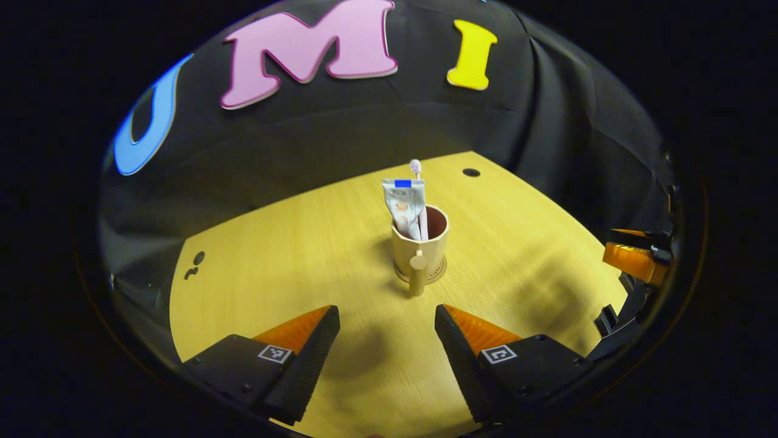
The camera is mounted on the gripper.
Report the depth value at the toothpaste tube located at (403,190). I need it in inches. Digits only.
8.0

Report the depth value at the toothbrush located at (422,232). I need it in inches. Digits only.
9.3

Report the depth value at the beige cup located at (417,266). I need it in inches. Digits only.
8.2

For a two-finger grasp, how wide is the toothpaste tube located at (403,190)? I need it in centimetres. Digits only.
3.9

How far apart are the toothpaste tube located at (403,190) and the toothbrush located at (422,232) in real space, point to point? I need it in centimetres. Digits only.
6.6

